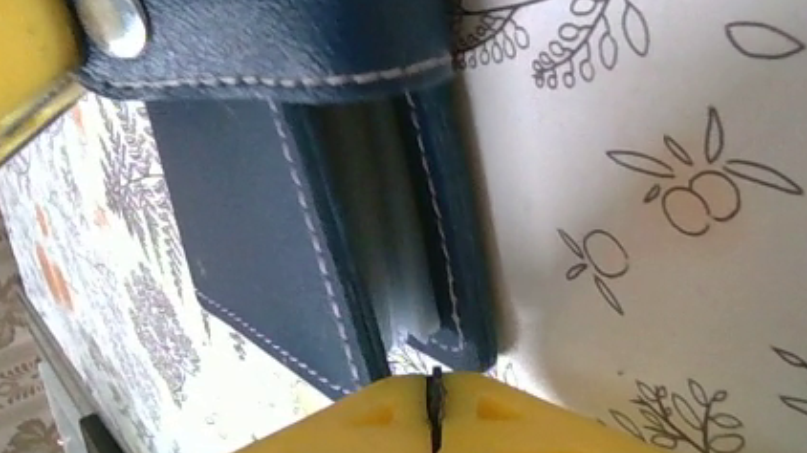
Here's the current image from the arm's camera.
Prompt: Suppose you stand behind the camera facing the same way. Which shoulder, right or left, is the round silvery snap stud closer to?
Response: left

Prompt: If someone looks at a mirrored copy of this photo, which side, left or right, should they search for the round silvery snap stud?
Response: right

